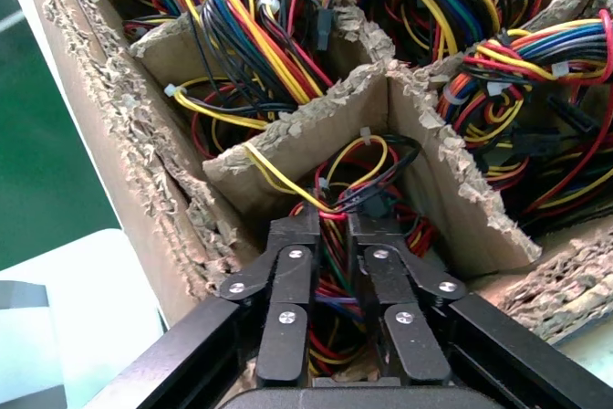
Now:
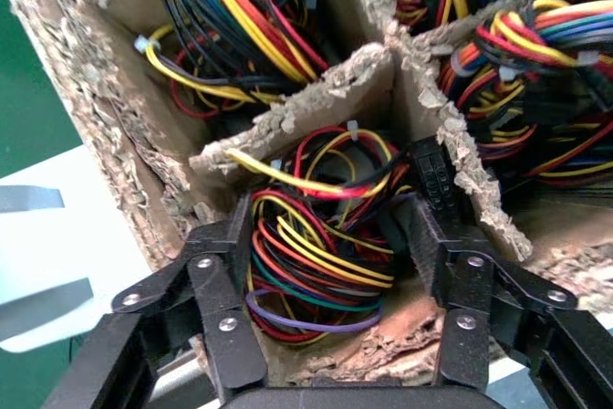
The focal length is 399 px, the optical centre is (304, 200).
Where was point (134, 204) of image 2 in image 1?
[163, 211]
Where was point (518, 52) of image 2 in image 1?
[500, 67]
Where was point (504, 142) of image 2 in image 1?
[501, 176]
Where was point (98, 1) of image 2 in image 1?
[136, 53]
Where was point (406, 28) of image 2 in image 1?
[405, 65]
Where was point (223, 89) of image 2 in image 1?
[244, 120]
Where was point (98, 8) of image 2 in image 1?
[134, 60]
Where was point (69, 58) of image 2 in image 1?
[111, 88]
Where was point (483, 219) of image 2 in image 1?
[489, 224]
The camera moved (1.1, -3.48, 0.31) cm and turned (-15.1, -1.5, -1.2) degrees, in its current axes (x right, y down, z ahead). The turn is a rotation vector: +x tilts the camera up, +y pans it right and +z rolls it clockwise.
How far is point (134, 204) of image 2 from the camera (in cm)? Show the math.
Same point in image 1: (163, 211)
Lens distortion: small
Without the rotation = (163, 211) rotated by (15.1, 1.5, 1.2) degrees = (172, 101)
Shift in y = 101 - 204 = -103 px
Pixels from centre = 101 - 200 = -99 px
Depth = (focal length × move down - pixels from centre × move ahead) / shift = (399 × (-3.48) - (-99) × 0.31) / (-103) = (-1388.52 - (-30.69)) / (-103) = -1357.83 / (-103) = 13.2 cm
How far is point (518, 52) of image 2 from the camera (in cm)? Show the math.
Same point in image 1: (500, 67)
Lens distortion: small
Without the rotation = (500, 67) rotated by (15.1, 1.5, 1.2) degrees = (546, -62)
Shift in y = -62 - 52 = -114 px
Pixels from centre = -62 - 200 = -262 px
Depth = (focal length × move down - pixels from centre × move ahead) / shift = (399 × (-3.48) - (-262) × 0.31) / (-114) = (-1388.52 - (-81.22)) / (-114) = -1307.3 / (-114) = 11.5 cm
